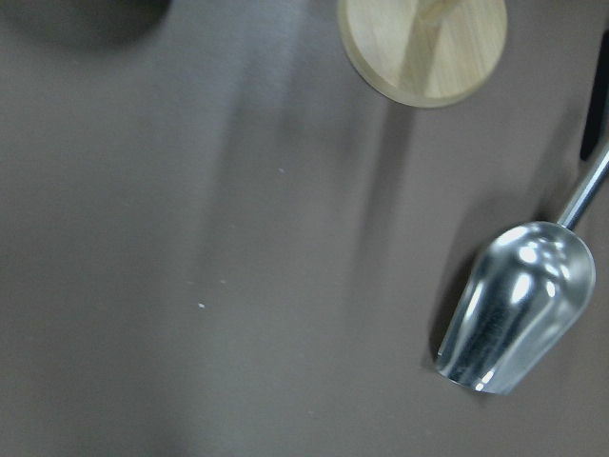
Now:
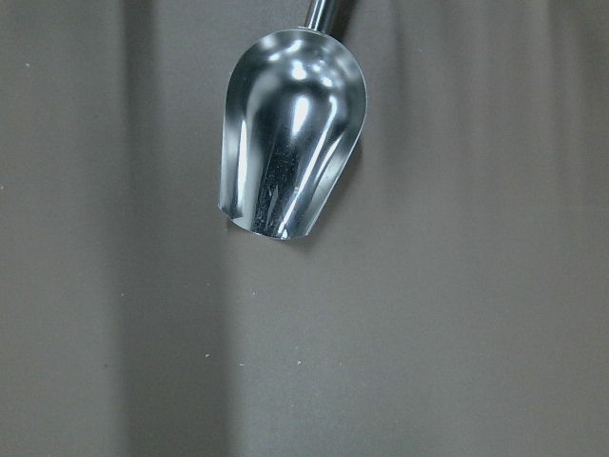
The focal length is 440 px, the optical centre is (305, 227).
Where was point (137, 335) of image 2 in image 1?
out of view
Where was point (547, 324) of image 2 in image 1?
out of view
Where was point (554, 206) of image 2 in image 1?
out of view
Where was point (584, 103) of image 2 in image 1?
out of view
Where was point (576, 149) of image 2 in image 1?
out of view
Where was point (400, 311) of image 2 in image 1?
out of view
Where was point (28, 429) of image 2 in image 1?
out of view
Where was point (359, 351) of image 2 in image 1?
out of view
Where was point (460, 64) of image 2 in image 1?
out of view
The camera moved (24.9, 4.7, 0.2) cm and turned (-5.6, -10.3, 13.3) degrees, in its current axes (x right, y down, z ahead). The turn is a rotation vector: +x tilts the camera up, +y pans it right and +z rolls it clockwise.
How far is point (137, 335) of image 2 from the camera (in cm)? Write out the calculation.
Same point in image 1: out of view, so can't triangulate
Depth by eye ≈ 34.2 cm
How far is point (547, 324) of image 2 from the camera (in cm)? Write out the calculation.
Same point in image 1: out of view, so can't triangulate
Depth by eye ≈ 34.5 cm
